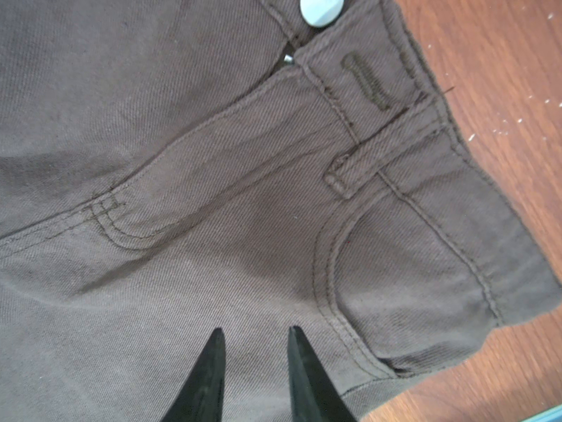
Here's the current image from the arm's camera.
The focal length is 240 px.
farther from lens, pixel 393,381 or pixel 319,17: pixel 393,381
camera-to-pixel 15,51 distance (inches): 3.9
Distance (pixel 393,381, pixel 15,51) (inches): 9.7
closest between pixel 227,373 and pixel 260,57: pixel 260,57
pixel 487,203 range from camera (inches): 4.6
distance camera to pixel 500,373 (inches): 6.0
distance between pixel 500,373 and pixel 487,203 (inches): 4.1
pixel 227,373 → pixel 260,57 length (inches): 6.0
